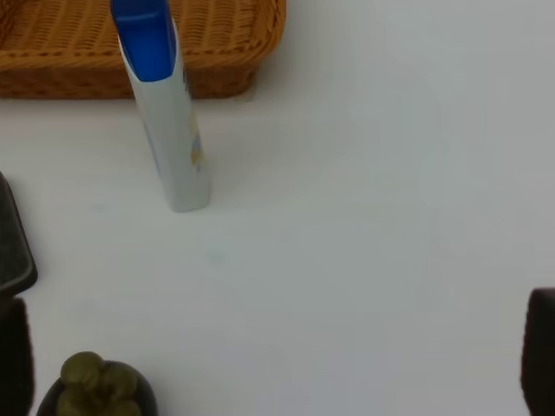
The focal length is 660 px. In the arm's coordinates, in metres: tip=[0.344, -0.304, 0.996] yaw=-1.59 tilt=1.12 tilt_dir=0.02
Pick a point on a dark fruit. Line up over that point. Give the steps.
Dark fruit: at (97, 385)
Going straight down, the gripper lands: below the picture
Offset right in the picture: about -0.089 m
Offset up in the picture: about 0.075 m
Picture right, in the arm's axes = (cos(yaw), sin(yaw)) = (cos(-1.59), sin(-1.59)) = (-0.019, -1.000)
Picture up, in the arm's axes = (-sin(yaw), cos(yaw)) = (1.000, -0.019)
Move = offset right * picture right + offset up * picture up = -0.089 * (-0.019, -1.000) + 0.075 * (1.000, -0.019) = (0.077, 0.088) m
New position = tip + move = (0.344, -0.304) + (0.077, 0.088) = (0.421, -0.216) m
Length of the move = sqrt(0.077^2 + 0.088^2) = 0.117 m
Lined up before the move (within 0.02 m)? 0.117 >= 0.02, so no
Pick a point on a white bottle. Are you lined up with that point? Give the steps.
White bottle: at (162, 96)
Going straight down, the gripper lands: below the picture
Offset right in the picture: about -0.062 m
Offset up in the picture: about 0.223 m
Picture right, in the arm's axes = (cos(yaw), sin(yaw)) = (cos(-1.59), sin(-1.59)) = (-0.019, -1.000)
Picture up, in the arm's axes = (-sin(yaw), cos(yaw)) = (1.000, -0.019)
Move = offset right * picture right + offset up * picture up = -0.062 * (-0.019, -1.000) + 0.223 * (1.000, -0.019) = (0.224, 0.058) m
New position = tip + move = (0.344, -0.304) + (0.224, 0.058) = (0.568, -0.246) m
Length of the move = sqrt(0.224^2 + 0.058^2) = 0.231 m
Lined up (within 0.02 m)? 0.231 >= 0.02, so no
